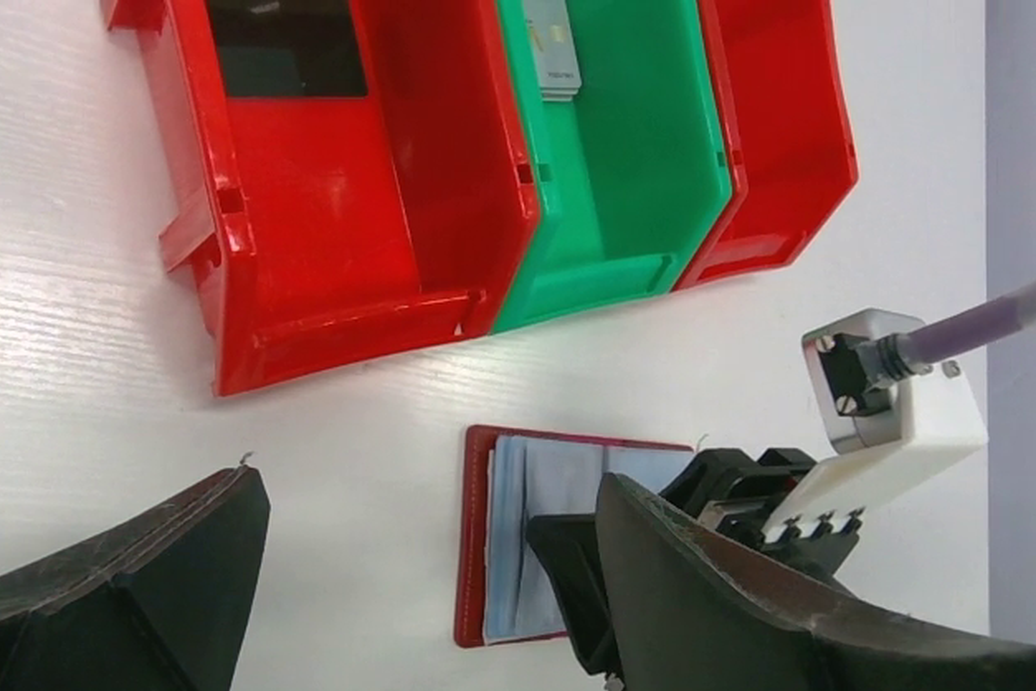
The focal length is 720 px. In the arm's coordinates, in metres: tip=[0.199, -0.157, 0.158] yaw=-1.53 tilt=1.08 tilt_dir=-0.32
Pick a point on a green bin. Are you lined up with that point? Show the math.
Green bin: pixel (617, 182)
Spot straight below the gripper: (227, 474)
Offset right in the picture ≈ 0.190 m
Offset up in the picture ≈ 0.151 m
Picture right, in the arm's axes = (cos(yaw), sin(yaw)) = (cos(-1.53), sin(-1.53)) = (0.041, -0.999)
Picture up, in the arm's axes = (-sin(yaw), cos(yaw)) = (0.999, 0.041)
Move = offset right × picture right + offset up × picture up = 0.190 × (0.041, -0.999) + 0.151 × (0.999, 0.041) = (0.159, -0.184) m
Target = tip + move = (0.199, -0.157) + (0.159, -0.184) = (0.358, -0.341) m
Length of the move = √(0.159² + (-0.184)²) = 0.243 m
Lined up (within 0.02 m)? 0.243 ≥ 0.02, so no
